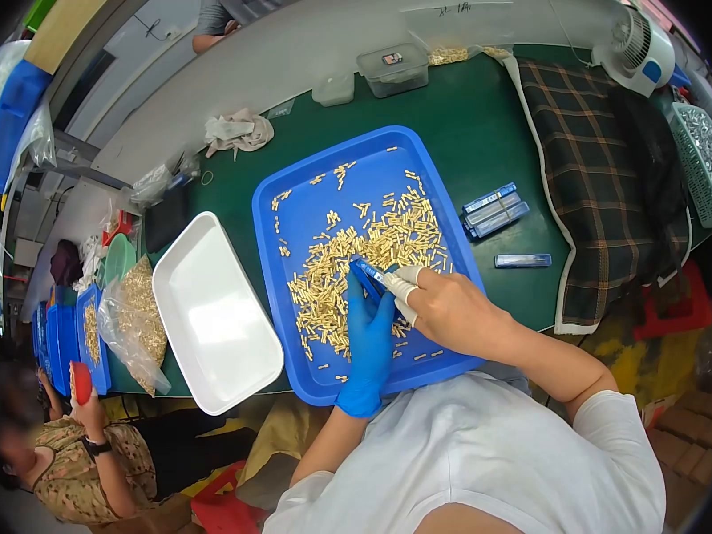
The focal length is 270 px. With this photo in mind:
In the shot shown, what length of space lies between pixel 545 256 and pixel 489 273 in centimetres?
9.6

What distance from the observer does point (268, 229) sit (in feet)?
1.476

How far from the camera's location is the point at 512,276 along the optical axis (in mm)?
352

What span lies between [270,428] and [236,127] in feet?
2.828

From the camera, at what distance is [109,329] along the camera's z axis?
41.1 cm

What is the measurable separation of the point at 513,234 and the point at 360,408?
1.068 ft

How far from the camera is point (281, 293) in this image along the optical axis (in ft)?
1.377

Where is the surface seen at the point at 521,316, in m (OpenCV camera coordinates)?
(0.241, 0.069, 0.342)

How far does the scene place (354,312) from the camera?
0.310m

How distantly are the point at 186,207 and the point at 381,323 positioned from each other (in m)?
0.503

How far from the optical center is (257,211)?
1.459 feet

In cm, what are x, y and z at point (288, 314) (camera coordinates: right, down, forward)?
(-10.6, 7.4, 41.7)

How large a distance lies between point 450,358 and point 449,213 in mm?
204

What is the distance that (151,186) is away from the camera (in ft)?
1.621

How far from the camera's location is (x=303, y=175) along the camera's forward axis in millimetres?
459

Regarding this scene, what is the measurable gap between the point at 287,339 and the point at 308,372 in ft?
0.205

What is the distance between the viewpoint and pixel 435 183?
0.374 metres

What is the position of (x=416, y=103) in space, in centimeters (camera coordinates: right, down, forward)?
(11.6, -30.8, 44.1)
